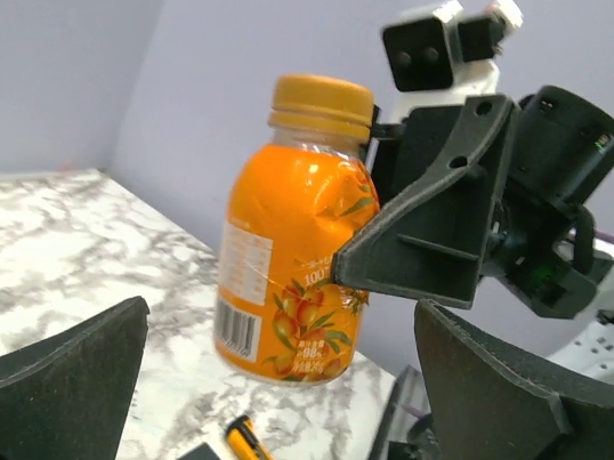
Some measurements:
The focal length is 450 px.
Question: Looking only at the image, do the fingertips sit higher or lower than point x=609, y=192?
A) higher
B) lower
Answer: B

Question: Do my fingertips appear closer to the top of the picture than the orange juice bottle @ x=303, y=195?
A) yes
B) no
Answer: B

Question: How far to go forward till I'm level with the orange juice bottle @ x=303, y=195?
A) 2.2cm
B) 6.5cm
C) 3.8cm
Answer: C

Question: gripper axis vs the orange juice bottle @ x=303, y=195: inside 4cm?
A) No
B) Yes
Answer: B

